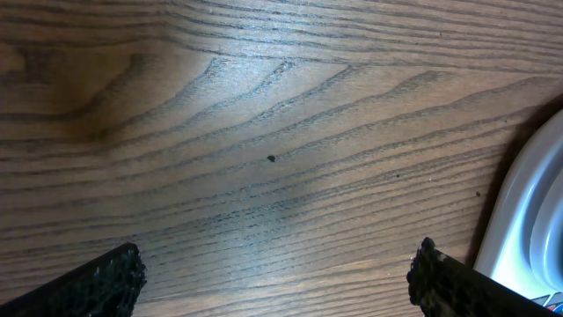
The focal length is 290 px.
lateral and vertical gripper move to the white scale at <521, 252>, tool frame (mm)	169 right, then 75 down
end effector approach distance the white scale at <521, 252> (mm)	80
